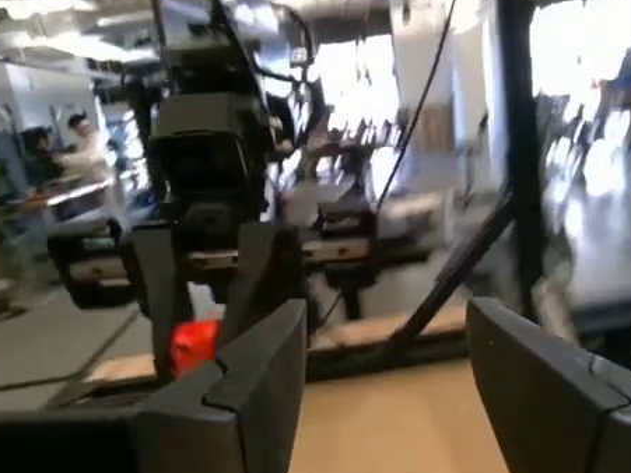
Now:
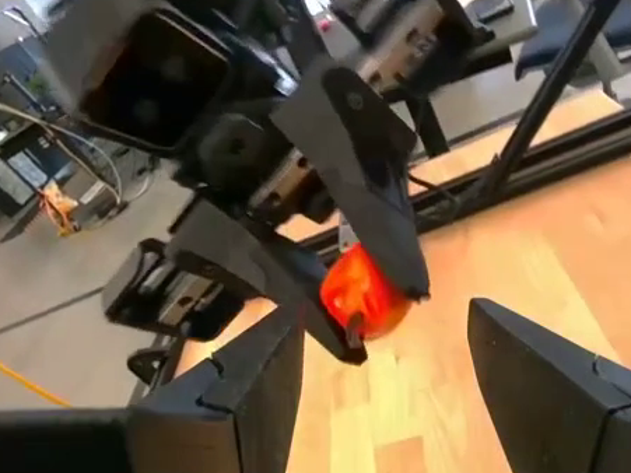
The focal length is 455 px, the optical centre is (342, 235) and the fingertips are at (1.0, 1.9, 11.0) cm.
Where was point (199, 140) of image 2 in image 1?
[191, 200]
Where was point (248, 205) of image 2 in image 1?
[186, 254]
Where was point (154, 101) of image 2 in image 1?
[196, 163]
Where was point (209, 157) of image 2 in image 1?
[194, 212]
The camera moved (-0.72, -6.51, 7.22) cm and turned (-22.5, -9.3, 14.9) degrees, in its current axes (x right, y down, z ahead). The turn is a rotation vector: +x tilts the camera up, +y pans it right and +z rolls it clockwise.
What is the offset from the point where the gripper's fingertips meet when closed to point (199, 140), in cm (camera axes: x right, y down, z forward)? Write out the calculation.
Match in image 1: (191, 200)
Lens distortion: small
Without the rotation = (191, 200) rotated by (22.5, 9.3, -14.9) degrees = (231, 47)
Shift in y = 47 - 140 = -93 px
Pixels from centre = 47 - 235 = -188 px
Depth = (focal length · move down - pixels from centre · move ahead) / shift = (455 · (-6.51) - (-188) · 7.22) / (-93) = (-2962.05 - (-1357.36)) / (-93) = -1604.69 / (-93) = 17.3 cm
Right of the camera = (x - centre x) · depth / focal length = (199 - 342) · 17.3 / 455 = -5.4 cm
Down from the camera = (y - centre y) · depth / focal length = (140 - 235) · 17.3 / 455 = -3.6 cm
Offset = (right, down, depth) - fingertips = (-5.4, -3.6, 17.3) - (1.0, 1.9, 11.0) = (-6.4, -5.5, 6.3) cm
Would the fingertips close on that exact spot? no
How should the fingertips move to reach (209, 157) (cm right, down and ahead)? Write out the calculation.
Match in image 1: (194, 212)
Lens distortion: small
Without the rotation = (194, 212) rotated by (22.5, 9.3, -14.9) degrees = (238, 59)
Shift in y = 59 - 157 = -98 px
Pixels from centre = 59 - 235 = -176 px
Depth = (focal length · move down - pixels from centre · move ahead) / shift = (455 · (-6.51) - (-176) · 7.22) / (-98) = (-2962.05 - (-1270.72)) / (-98) = -1691.33 / (-98) = 17.3 cm
Right of the camera = (x - centre x) · depth / focal length = (209 - 342) · 17.3 / 455 = -5.1 cm
Down from the camera = (y - centre y) · depth / focal length = (157 - 235) · 17.3 / 455 = -3.0 cm
Offset = (right, down, depth) - fingertips = (-5.1, -3.0, 17.3) - (1.0, 1.9, 11.0) = (-6.1, -4.9, 6.3) cm
Would the fingertips close on that exact spot? no
